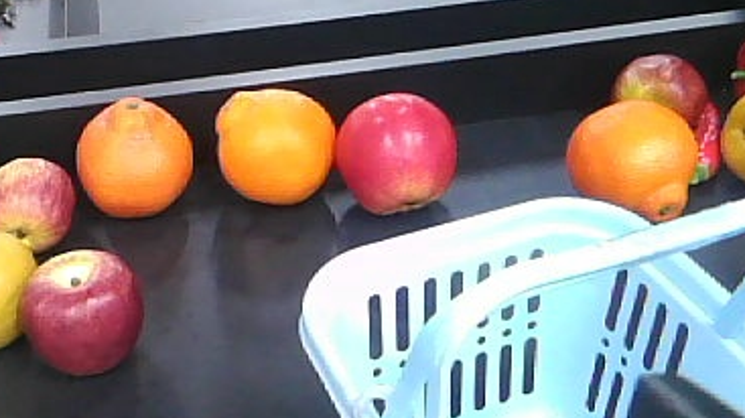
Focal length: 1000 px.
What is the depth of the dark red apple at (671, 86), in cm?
80.2
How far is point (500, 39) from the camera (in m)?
0.970
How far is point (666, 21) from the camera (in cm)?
89.9
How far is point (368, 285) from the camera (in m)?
0.521
